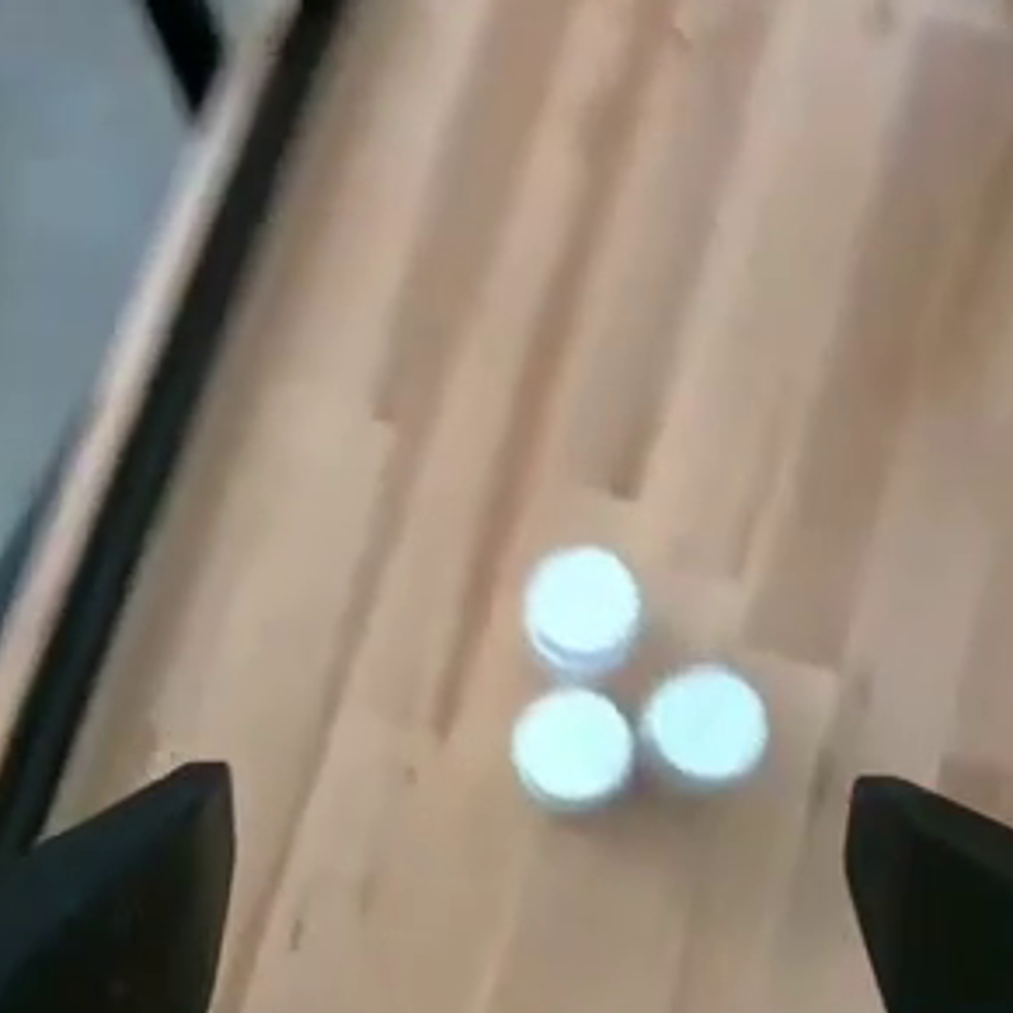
Question: If only the left half of the picture were kept, would the white bottle at (x=701, y=711) be cropped out?
Answer: Yes

Question: Suppose you stand behind the camera facing the same way. Which shoulder, left or right, is the white bottle at (x=701, y=711) farther from?
Answer: Left

